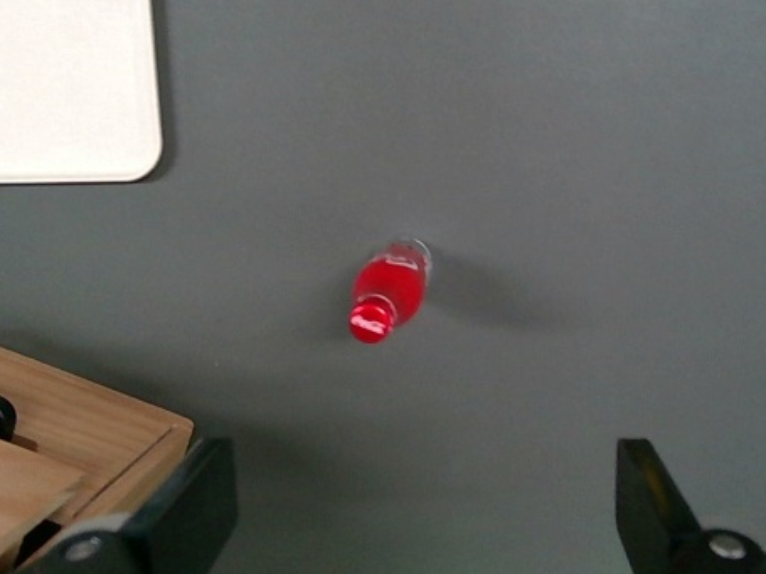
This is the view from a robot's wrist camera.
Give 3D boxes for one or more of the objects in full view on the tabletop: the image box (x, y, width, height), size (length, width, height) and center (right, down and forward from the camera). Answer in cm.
red bottle: [348, 239, 83, 104], [4.7, 4.0, 18.7], [1.1, -1.0, 51.2] cm

